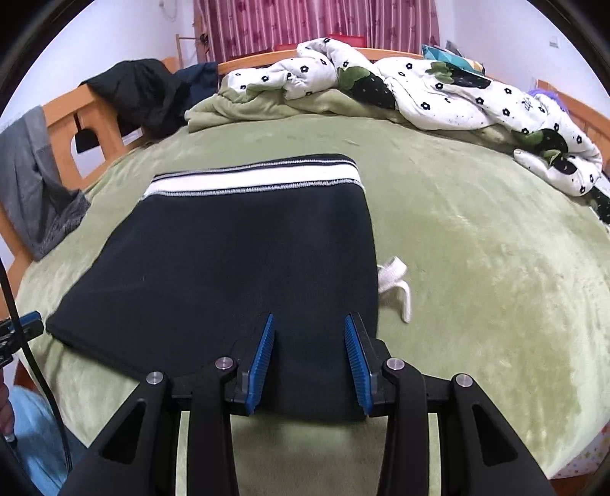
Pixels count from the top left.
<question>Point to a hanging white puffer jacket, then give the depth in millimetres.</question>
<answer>No hanging white puffer jacket in this image.</answer>
<question>Depth estimate for the spot at pixel (237,127), please. Report lengths in millimetres. A rough figure will do. Just the number.</question>
<answer>641</answer>
<question>The green bed located at (477,267): less than 100 millimeters from camera? Return a boolean.</question>
<answer>False</answer>
<question>Find a white drawstring. Give the pixel, then the depth in millimetres.</question>
<answer>(397,282), 178 millimeters</answer>
<question>Can you see the pants? Return a boolean.</question>
<answer>True</answer>
<question>Point to a green blanket, then give the depth in millimetres.</question>
<answer>(267,103), 630 millimeters</answer>
<question>Distance of the spot at pixel (179,357) from the lens in millimetres? A rough figure will do. Just the number.</question>
<answer>129</answer>
